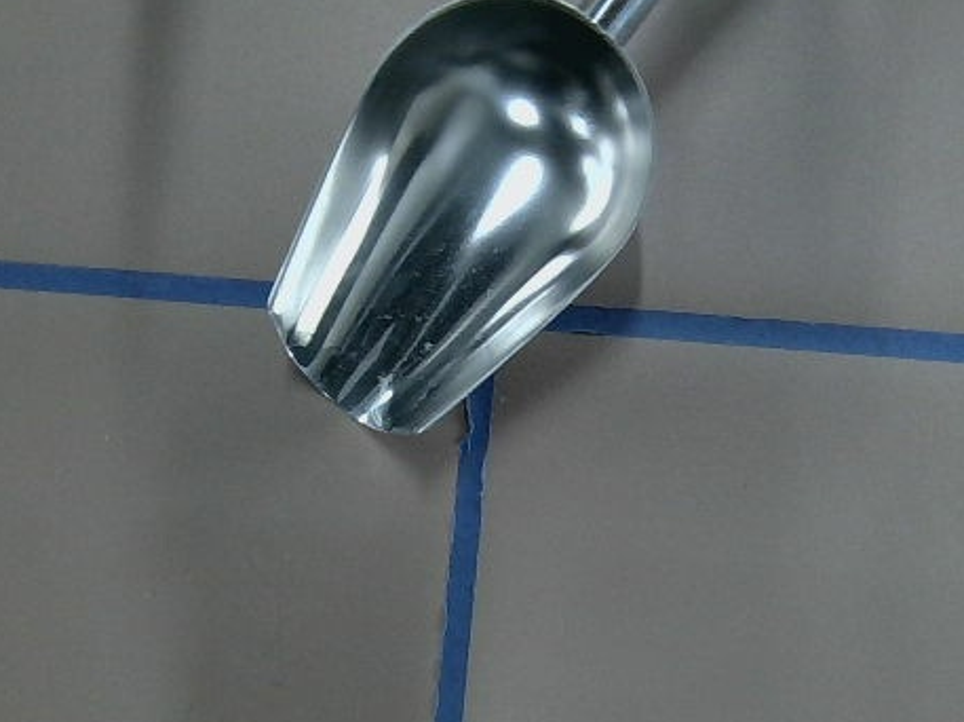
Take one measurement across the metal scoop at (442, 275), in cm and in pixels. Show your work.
Physical size ≈ 14.9 cm
Edge pixels: (369, 426), (573, 8)
Apparent size = √((573 - 369)² + (426 - 8)²) = 465 px
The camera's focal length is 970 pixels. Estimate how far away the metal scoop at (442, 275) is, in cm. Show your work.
Distance = focal length · physical size / apparent size = 970 · 14.9 / 465 = 31.1 cm
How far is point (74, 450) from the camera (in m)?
0.35
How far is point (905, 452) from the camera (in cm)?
33.6
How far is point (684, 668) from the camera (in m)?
0.34
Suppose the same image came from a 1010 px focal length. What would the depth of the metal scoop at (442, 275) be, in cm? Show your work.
Distance = focal length · physical size / apparent size = 1010 · 14.9 / 465 = 32.4 cm
